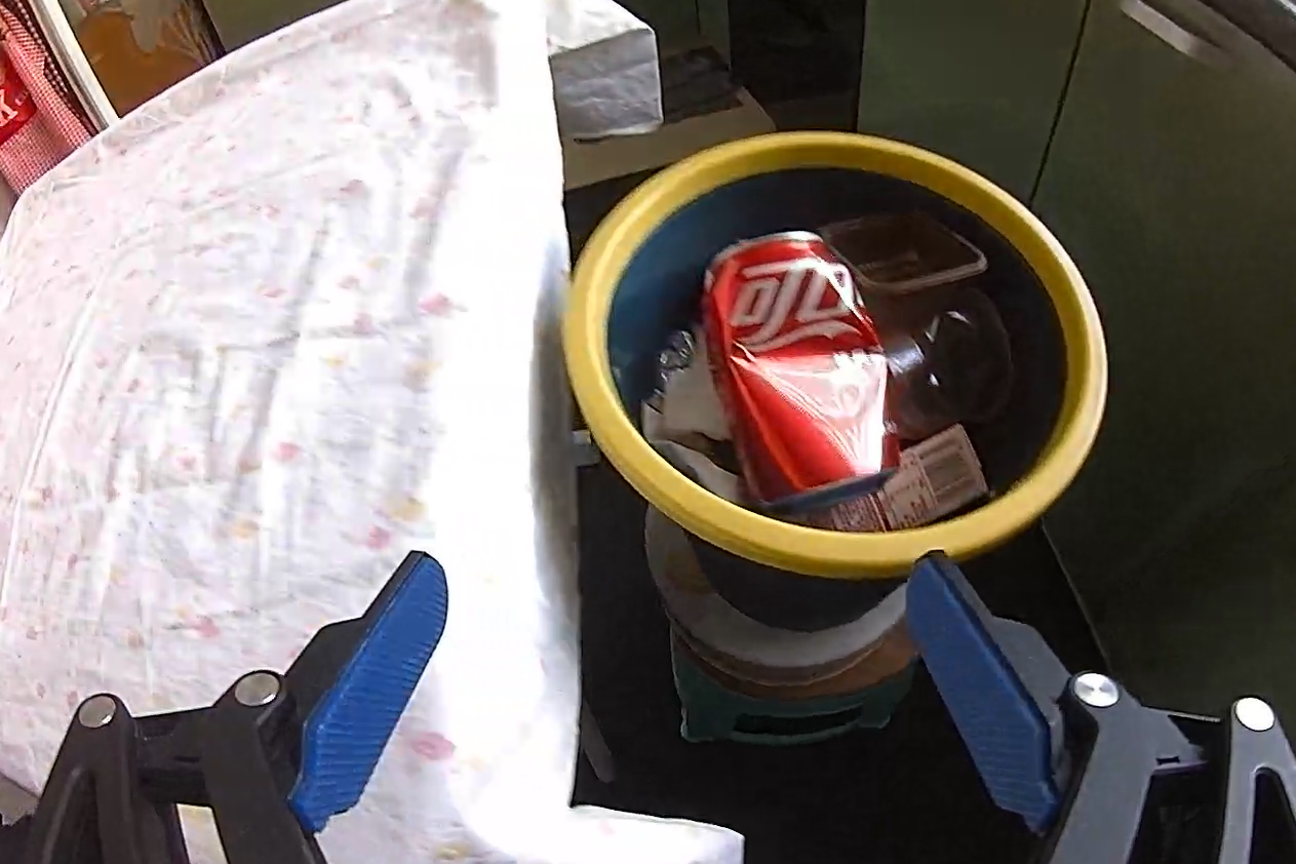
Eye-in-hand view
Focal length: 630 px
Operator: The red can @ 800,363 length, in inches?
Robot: 4.2 inches or so.
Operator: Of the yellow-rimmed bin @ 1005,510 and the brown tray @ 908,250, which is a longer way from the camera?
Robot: The brown tray is the farther one.
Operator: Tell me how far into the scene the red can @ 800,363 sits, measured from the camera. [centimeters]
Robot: Estimated at 25.1 centimeters.
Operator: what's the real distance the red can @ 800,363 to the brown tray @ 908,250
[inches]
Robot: I'd say 3.8 inches.
